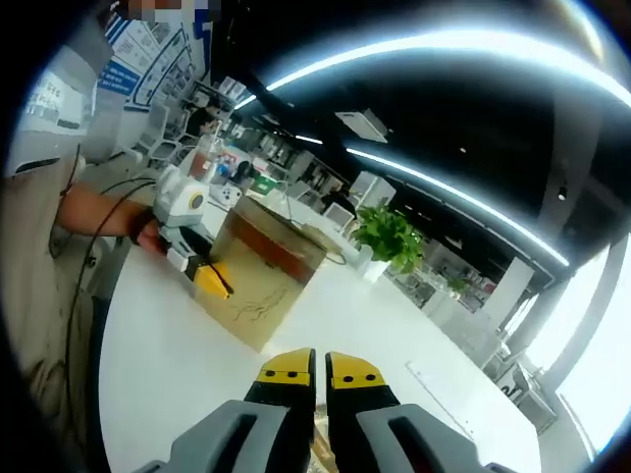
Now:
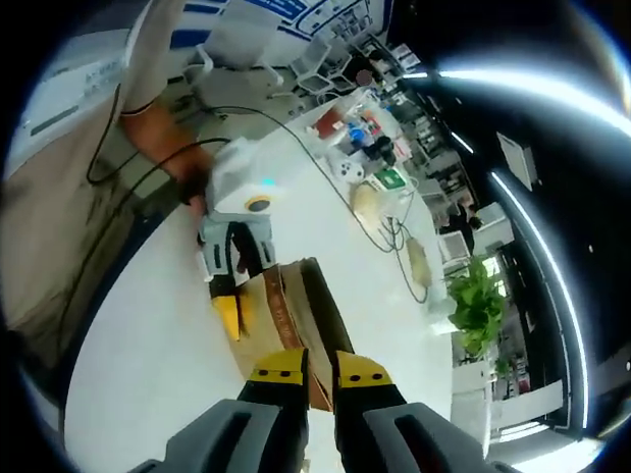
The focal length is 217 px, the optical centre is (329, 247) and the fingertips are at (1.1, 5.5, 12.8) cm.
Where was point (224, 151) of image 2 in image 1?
[162, 177]
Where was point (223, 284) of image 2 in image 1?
[197, 262]
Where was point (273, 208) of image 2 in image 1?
[204, 205]
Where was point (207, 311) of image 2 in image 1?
[189, 306]
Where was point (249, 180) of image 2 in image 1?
[188, 184]
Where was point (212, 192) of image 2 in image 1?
[161, 207]
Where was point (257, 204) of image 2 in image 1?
[196, 200]
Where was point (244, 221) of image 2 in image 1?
[187, 225]
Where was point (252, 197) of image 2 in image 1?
[192, 195]
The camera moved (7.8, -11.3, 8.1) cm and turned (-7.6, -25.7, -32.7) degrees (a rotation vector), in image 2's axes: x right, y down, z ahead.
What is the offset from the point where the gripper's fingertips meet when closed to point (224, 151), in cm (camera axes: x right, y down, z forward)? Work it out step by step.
In image 1: (162, 177)
Lens distortion: too large to triangulate
Depth ≈ 17.3 cm
Right of the camera ≈ -9.9 cm
Down from the camera ≈ -9.1 cm
From the fingertips = (right, down, depth) − fingertips = (-9.9, -9.1, 17.3) − (1.1, 5.5, 12.8) = (-11.0, -14.6, 4.5) cm
Is that point where the fingertips would close? no
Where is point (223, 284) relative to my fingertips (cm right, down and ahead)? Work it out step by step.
In image 1: (197, 262)
Lens distortion: too large to triangulate
Depth ≈ 19.7 cm
Right of the camera ≈ -10.6 cm
Down from the camera ≈ 3.8 cm
From the fingertips = (right, down, depth) − fingertips = (-10.6, 3.8, 19.7) − (1.1, 5.5, 12.8) = (-11.7, -1.7, 6.9) cm
Is that point where the fingertips would close? no
